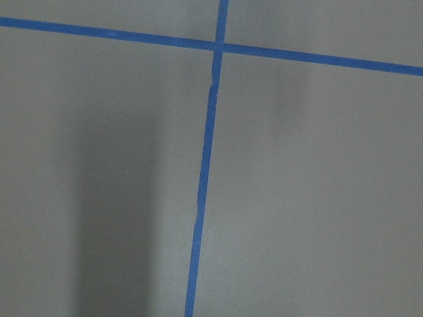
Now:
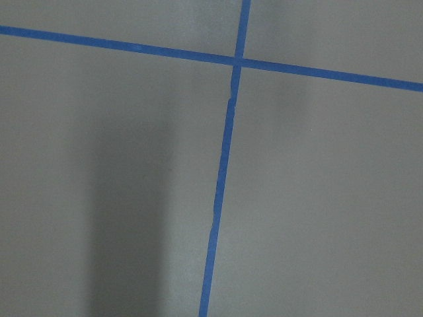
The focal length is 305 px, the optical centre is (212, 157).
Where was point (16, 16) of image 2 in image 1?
out of view
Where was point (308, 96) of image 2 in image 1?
[293, 81]
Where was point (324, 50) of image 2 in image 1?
[309, 32]
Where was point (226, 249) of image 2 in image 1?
[211, 243]
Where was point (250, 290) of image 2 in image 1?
[237, 284]
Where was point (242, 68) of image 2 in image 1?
[224, 53]
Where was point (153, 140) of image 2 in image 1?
[132, 131]
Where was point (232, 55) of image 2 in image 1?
[213, 39]
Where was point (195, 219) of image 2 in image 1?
[179, 212]
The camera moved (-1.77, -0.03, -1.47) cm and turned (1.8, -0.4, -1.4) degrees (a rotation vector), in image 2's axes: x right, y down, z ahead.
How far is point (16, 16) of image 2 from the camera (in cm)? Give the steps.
Match in image 1: out of view, so can't triangulate
Depth by eye ≈ 36.1 cm
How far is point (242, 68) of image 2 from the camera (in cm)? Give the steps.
Match in image 1: (224, 53)
Lens distortion: small
Corrected for the turn = (224, 53) rotated by (-1.8, 0.4, 1.4) degrees = (228, 64)
Shift in x = 228 - 242 = -14 px
Pixels from centre = 228 - 212 = 16 px
Depth = (focal length × move right - pixels from centre × move ahead) / shift = (305 × (-1.77) - 16 × (-1.47)) / (-14) = (-539.85 - (-23.52)) / (-14) = -516.33 / (-14) = 36.9 cm
